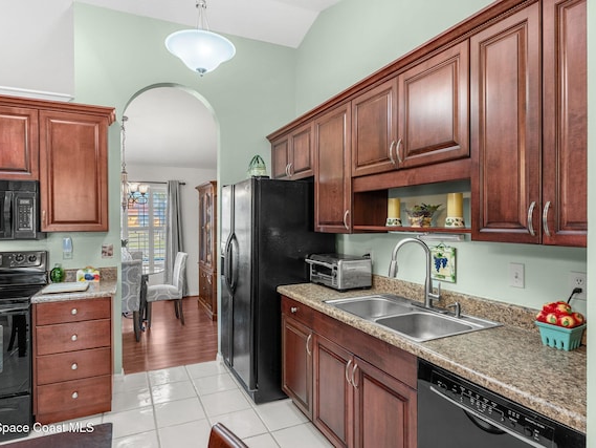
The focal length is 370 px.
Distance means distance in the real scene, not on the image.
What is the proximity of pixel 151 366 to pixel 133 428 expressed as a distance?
1.08m

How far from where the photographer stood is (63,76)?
3.27m

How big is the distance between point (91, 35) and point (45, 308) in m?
2.21

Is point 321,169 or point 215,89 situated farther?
point 215,89

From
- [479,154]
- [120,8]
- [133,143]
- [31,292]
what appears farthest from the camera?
[133,143]

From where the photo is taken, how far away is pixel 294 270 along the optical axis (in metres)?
2.90

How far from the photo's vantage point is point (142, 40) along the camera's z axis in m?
3.17

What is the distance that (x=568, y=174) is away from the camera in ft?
4.26

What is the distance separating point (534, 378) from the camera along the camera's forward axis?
1.23m

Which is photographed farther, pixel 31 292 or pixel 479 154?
pixel 31 292

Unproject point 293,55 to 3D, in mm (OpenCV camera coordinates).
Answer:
(-46, -1751, 3819)

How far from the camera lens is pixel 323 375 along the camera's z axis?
2.27m

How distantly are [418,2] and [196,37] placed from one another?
4.66ft

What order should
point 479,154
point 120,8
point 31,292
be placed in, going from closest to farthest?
point 479,154 < point 31,292 < point 120,8

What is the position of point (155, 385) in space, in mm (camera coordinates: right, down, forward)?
(-1204, 1362, 3070)

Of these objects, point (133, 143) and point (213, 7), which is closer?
point (213, 7)

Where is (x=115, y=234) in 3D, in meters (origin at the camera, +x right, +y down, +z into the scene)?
(-1.55, 0.09, 3.08)

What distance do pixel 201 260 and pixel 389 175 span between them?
4.82 meters

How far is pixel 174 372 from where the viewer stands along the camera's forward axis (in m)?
3.33

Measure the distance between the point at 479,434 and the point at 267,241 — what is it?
1823 mm

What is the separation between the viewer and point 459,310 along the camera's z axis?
198 centimetres

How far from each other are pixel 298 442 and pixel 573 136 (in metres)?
2.19

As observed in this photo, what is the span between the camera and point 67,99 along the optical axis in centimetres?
298
